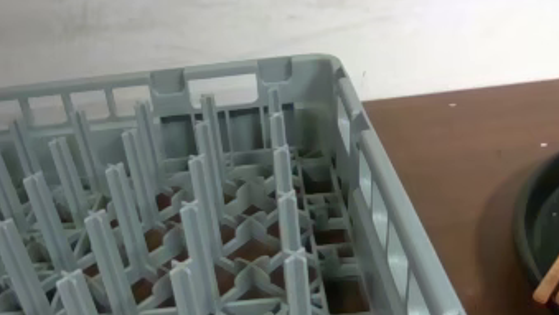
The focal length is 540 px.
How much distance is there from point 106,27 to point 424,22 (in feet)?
1.12

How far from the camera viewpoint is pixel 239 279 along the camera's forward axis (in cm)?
34.2

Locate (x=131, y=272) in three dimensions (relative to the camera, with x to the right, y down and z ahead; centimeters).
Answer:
(-10.2, 8.0, 36.3)

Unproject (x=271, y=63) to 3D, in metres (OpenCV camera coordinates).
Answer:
(-0.007, -0.082, 0.474)

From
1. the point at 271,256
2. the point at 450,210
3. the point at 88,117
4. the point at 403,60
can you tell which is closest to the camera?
the point at 271,256

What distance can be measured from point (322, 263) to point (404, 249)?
0.12 metres

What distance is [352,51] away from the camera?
0.60 meters

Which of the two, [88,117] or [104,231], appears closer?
[104,231]

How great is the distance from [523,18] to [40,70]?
533 millimetres

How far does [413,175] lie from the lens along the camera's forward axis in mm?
475

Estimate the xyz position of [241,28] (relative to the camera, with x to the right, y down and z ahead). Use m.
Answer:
(-0.041, -0.137, 0.580)

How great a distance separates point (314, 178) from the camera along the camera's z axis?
1.552 feet

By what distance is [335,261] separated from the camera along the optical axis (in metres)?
0.36

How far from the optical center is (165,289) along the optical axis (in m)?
0.34

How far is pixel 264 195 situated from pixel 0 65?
344 mm

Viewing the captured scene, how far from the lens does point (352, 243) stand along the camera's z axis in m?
0.37

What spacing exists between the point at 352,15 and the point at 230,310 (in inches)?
14.76

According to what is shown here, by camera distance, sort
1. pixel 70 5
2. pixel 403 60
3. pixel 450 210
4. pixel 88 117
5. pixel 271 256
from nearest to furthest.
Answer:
pixel 271 256
pixel 450 210
pixel 88 117
pixel 70 5
pixel 403 60

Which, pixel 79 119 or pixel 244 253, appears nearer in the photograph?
pixel 244 253

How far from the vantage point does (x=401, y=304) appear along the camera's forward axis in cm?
24.8

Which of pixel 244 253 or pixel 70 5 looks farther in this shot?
pixel 70 5

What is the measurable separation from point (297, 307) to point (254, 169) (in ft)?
0.77

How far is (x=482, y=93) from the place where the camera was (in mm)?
624
